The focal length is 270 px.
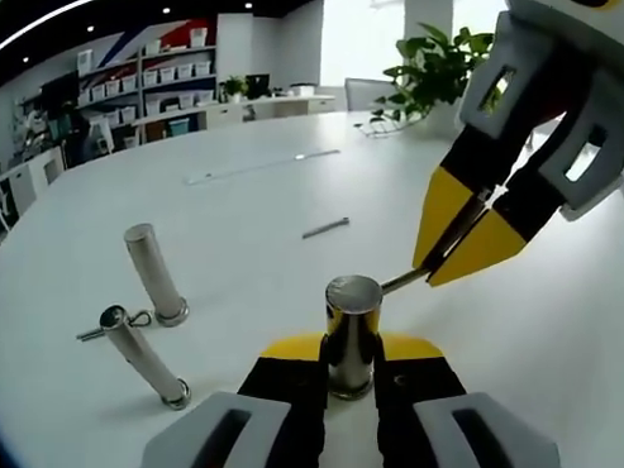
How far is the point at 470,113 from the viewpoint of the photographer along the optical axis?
89 millimetres

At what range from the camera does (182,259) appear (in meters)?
0.214

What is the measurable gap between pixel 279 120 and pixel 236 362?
37.99 inches

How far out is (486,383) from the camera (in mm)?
104

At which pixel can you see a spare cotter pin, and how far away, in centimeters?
(325, 229), 24.9 centimeters

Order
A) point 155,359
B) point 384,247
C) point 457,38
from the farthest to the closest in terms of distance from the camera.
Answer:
point 457,38
point 384,247
point 155,359

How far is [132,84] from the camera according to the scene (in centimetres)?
348.5

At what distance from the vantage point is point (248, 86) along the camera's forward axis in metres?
3.164

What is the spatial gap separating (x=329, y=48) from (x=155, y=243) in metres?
4.477

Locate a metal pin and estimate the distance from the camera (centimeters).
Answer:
(353, 325), 8.7 centimeters

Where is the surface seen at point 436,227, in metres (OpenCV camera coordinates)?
(0.052, -0.002, 0.104)

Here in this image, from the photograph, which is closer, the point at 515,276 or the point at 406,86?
the point at 515,276

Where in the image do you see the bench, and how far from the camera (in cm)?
(556,325), 12.0 cm

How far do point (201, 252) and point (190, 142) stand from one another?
0.611 meters

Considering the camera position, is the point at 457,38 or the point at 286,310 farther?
the point at 457,38

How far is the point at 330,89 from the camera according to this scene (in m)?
3.790

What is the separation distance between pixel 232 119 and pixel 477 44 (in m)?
2.510

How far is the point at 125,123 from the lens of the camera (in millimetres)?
3760

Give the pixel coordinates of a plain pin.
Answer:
(153, 272)

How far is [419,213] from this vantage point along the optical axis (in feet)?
0.900

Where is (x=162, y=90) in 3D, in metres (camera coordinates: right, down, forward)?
(-2.846, -2.533, 3.864)
